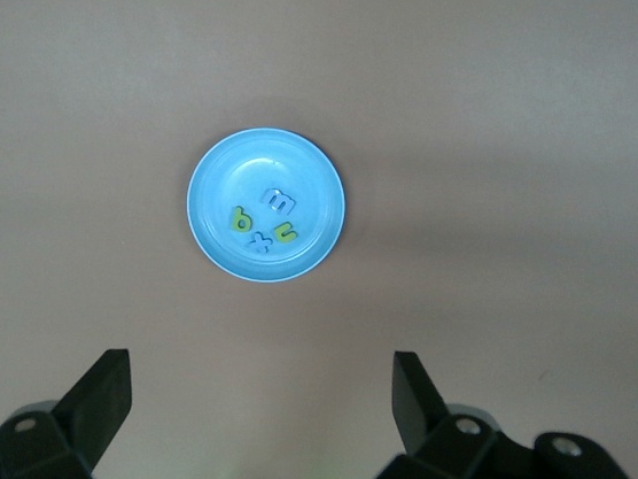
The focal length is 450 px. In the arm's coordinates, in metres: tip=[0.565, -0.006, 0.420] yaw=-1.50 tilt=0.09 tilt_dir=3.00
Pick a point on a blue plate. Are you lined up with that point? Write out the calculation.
Blue plate: pixel (266, 194)
Going straight down, the gripper lands at: (287, 198)
Gap right in the picture ~ -0.027 m
Gap up in the picture ~ 0.006 m
Picture right, in the arm's axes = (cos(yaw), sin(yaw)) = (cos(-1.50), sin(-1.50)) = (0.071, -0.997)
Picture up, in the arm's axes = (-sin(yaw), cos(yaw)) = (0.997, 0.071)
Move = gap right * picture right + gap up * picture up = -0.027 * (0.071, -0.997) + 0.006 * (0.997, 0.071) = (0.004, 0.027) m
New position = tip + move = (0.565, -0.006) + (0.004, 0.027) = (0.569, 0.021) m
Length of the move = sqrt(0.004**2 + 0.027**2) = 0.027 m
Lined up (within 0.02 m)? 0.027 >= 0.02, so no
